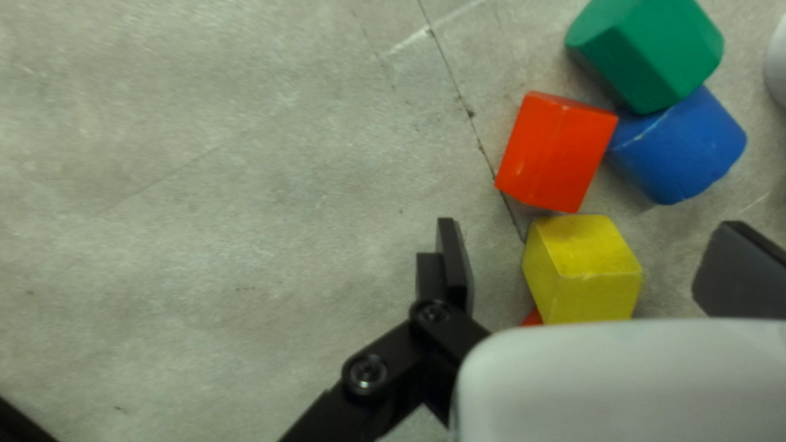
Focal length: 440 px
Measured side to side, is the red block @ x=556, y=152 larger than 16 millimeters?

Yes.

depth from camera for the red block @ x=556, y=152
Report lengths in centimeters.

16.6

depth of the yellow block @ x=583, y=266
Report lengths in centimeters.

19.1

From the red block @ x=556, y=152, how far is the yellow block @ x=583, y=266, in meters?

0.056

